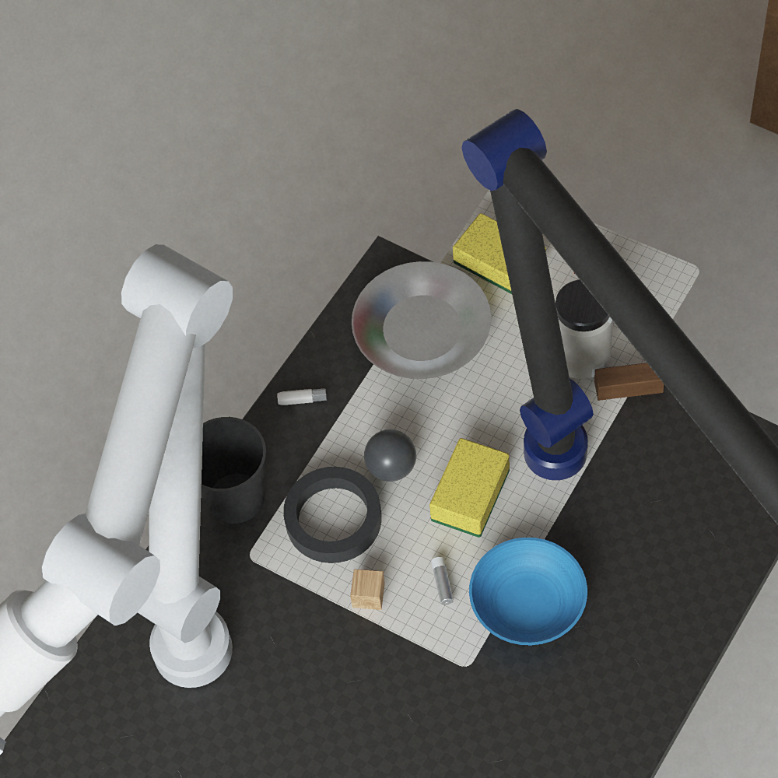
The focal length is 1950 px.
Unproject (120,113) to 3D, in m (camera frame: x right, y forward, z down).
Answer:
(-0.496, 3.597, -0.509)

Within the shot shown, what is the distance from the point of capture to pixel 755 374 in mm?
3229

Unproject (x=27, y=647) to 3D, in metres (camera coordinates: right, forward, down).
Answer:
(-0.282, 1.518, 0.202)

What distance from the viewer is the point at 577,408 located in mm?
2022

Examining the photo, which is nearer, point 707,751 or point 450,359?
point 450,359

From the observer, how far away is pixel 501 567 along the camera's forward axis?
2042 millimetres

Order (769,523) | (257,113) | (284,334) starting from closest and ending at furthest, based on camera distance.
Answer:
(769,523)
(284,334)
(257,113)

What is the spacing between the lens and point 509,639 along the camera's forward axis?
197.9 cm

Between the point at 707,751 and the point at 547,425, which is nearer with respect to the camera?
the point at 547,425

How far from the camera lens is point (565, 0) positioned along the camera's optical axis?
12.044ft

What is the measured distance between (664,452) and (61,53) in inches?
76.65

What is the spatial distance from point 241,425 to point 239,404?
3.965ft

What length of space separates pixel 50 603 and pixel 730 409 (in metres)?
0.577

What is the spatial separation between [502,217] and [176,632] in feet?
1.669

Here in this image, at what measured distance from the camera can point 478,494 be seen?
2.059m

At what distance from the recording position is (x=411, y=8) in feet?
12.084

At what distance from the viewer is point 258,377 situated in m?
3.285
